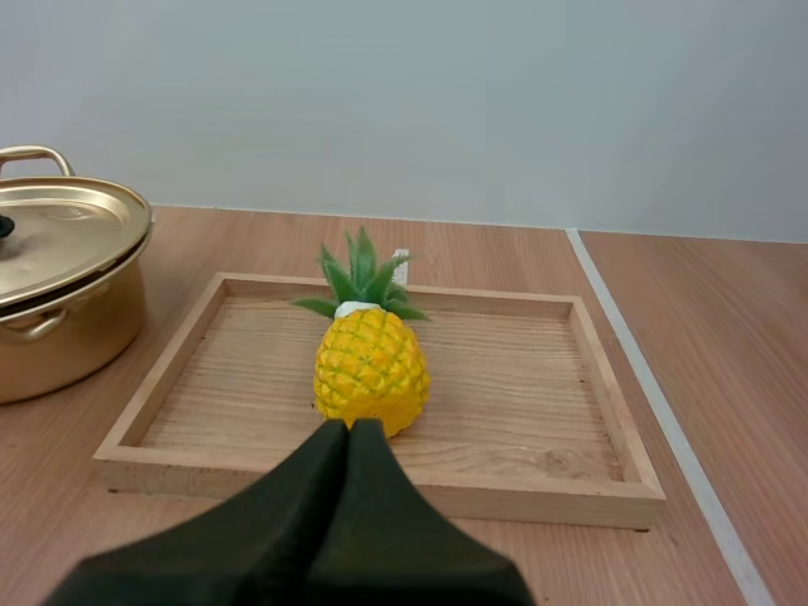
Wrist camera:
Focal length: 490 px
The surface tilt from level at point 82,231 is 8 deg.
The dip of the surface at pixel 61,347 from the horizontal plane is 75 deg.
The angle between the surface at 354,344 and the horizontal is 18 deg.
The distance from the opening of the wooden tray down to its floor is 1.6 cm.
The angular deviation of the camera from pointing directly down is 54 deg.
